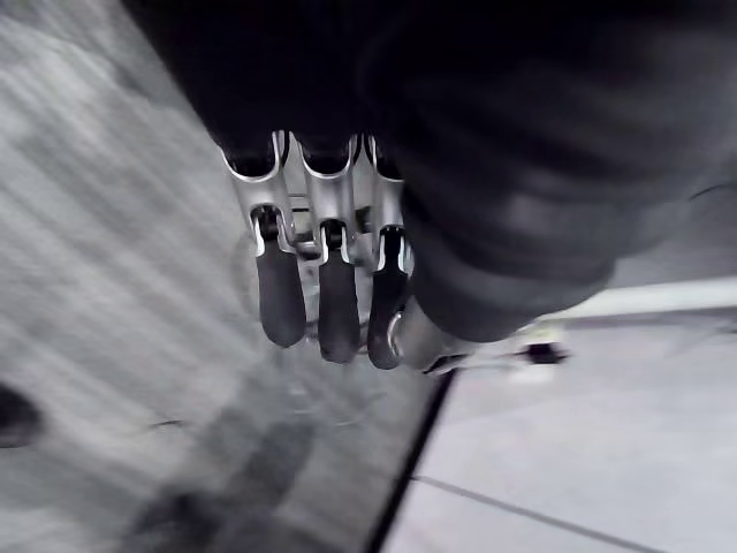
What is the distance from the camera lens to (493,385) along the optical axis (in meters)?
0.848

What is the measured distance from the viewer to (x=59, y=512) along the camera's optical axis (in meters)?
0.422

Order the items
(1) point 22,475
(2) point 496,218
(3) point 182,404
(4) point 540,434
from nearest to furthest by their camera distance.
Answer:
(2) point 496,218, (1) point 22,475, (3) point 182,404, (4) point 540,434

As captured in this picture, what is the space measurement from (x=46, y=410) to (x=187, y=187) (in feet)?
1.220

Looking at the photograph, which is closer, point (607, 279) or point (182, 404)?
point (607, 279)

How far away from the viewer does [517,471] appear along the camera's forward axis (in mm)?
681

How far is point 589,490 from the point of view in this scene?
1.936 feet

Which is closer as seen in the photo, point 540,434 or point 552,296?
point 552,296

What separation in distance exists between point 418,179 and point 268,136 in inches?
1.58

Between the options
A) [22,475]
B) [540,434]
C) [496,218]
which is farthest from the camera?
[540,434]

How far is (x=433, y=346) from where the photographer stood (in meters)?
0.124

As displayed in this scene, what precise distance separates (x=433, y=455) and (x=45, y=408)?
2.341 ft

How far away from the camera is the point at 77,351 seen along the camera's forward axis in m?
0.461

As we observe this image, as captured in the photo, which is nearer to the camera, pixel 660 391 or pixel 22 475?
pixel 22 475

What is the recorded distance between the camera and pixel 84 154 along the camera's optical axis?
19.77 inches

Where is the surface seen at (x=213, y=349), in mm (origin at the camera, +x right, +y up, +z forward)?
(-270, -97, 571)

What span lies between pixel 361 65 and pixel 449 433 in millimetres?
884

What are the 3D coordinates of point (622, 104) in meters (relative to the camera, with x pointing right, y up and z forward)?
(0.029, 0.022, 0.041)

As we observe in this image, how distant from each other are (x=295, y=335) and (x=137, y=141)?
1.965ft

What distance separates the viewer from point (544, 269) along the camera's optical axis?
0.228 feet

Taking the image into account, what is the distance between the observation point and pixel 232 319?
59.7 cm

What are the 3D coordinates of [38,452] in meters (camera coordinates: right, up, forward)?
(-0.414, -0.197, 0.419)

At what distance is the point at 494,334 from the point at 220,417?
22.60 inches
